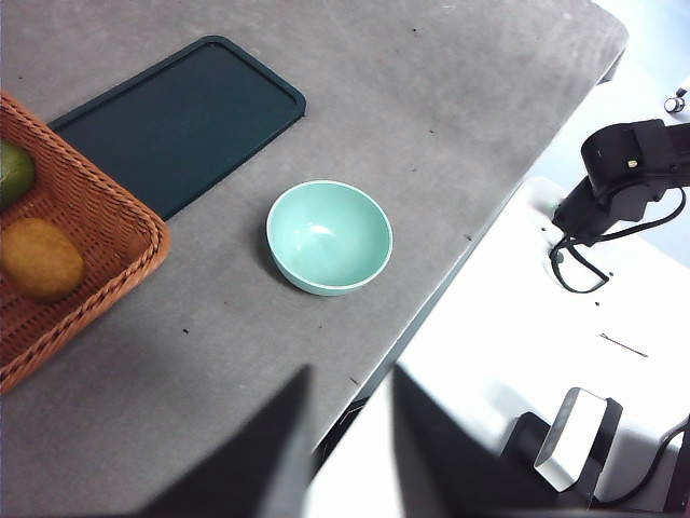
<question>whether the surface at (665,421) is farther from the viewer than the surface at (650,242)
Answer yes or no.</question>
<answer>No.</answer>
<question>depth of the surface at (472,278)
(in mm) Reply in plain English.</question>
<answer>Maybe 536 millimetres.</answer>
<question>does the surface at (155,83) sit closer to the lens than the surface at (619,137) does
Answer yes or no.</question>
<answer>No.</answer>
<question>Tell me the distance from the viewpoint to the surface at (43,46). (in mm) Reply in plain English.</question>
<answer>That's 561 millimetres.</answer>
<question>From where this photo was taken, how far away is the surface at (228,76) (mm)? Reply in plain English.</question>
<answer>I'd estimate 599 millimetres.</answer>
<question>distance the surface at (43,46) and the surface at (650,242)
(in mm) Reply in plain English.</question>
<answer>Estimated: 773 millimetres.</answer>
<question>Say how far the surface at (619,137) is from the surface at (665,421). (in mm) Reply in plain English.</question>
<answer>Close to 290 millimetres.</answer>
